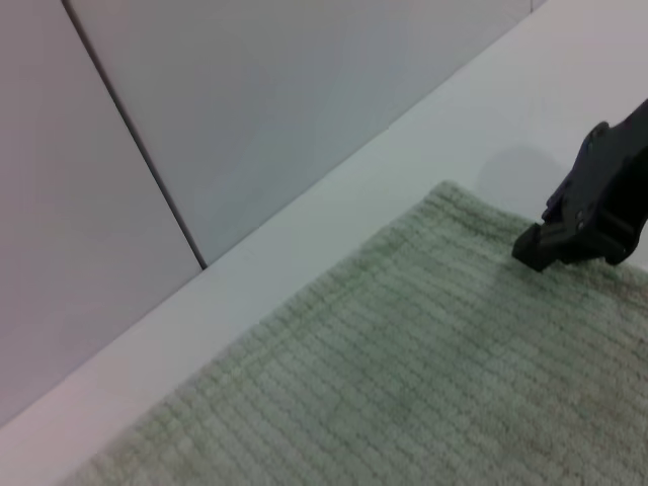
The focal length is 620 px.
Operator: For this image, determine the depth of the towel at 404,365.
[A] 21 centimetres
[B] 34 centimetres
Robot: [B] 34 centimetres
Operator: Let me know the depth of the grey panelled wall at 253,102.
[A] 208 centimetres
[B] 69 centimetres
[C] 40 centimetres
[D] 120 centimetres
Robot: [C] 40 centimetres
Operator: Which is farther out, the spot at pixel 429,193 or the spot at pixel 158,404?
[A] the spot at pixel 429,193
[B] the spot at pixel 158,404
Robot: [A] the spot at pixel 429,193
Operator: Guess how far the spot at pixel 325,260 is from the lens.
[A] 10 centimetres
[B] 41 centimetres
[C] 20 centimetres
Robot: [B] 41 centimetres
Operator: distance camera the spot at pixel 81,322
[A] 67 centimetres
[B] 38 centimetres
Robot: [B] 38 centimetres
